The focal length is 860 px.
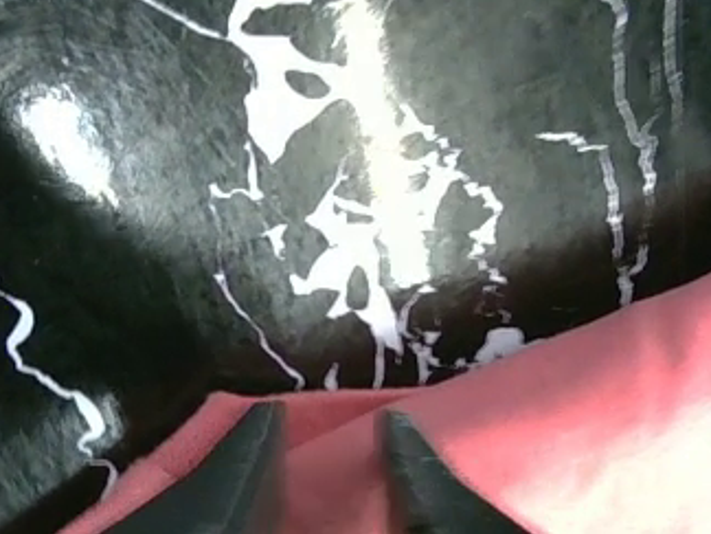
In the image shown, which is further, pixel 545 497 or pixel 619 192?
pixel 619 192

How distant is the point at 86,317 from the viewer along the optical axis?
0.15 metres

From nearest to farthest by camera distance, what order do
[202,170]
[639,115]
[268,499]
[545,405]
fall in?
[268,499]
[202,170]
[545,405]
[639,115]

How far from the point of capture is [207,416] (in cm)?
16.1

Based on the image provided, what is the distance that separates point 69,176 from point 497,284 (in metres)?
0.10

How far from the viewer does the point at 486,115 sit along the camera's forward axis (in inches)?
7.14

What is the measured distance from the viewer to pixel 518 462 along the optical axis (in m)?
0.17

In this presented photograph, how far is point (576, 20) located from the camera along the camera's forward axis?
0.19 metres

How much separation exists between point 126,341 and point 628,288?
13.0cm

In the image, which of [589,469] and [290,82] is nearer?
[290,82]

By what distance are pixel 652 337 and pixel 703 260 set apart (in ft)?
0.17

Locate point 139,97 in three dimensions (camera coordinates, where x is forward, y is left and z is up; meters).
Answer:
(0.143, 0.036, 0.028)

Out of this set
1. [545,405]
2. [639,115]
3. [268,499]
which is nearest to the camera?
[268,499]

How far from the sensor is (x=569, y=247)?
205mm

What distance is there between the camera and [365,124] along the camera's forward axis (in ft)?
0.55

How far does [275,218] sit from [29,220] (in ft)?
0.15

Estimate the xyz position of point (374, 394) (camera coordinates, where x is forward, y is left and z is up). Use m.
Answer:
(0.180, -0.004, -0.027)

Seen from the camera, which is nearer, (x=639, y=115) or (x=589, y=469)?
(x=589, y=469)

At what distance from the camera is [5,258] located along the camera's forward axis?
0.14 metres

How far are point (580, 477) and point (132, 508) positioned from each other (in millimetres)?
91

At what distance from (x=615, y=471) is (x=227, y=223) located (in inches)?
3.82

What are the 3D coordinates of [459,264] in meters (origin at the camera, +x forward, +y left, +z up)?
(0.189, -0.023, 0.000)

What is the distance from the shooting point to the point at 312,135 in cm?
16.2
